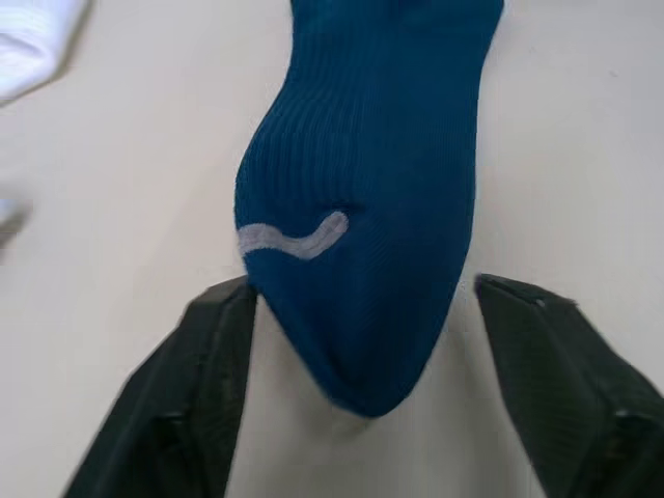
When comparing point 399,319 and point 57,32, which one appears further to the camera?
point 57,32

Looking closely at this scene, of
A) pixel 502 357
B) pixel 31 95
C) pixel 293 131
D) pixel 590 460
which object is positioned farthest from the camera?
pixel 31 95

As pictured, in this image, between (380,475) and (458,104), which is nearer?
(380,475)

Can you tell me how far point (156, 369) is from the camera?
0.06 m

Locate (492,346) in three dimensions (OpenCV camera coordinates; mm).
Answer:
(34, 21, 87)

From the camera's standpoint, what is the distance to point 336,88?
136 millimetres

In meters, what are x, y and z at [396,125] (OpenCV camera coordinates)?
(0.020, -0.038, 0.128)

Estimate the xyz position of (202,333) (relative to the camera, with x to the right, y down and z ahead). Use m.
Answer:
(-0.021, 0.014, 0.068)

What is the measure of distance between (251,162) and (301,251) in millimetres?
30

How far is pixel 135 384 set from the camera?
0.06 metres

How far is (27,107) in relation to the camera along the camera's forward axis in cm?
19.4

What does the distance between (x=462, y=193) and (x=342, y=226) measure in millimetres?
41

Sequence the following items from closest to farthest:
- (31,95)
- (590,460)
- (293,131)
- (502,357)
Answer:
(590,460)
(502,357)
(293,131)
(31,95)

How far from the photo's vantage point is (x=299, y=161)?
0.11 meters

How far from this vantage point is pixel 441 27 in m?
0.16

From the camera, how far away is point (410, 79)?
142 mm

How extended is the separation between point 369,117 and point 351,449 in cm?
9.3

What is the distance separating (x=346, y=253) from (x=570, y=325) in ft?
0.17

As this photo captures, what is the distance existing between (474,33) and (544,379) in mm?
150

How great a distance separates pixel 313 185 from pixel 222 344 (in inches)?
2.13

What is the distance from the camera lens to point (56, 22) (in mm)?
213

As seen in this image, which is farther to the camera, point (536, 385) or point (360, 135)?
point (360, 135)

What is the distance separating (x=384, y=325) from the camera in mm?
93
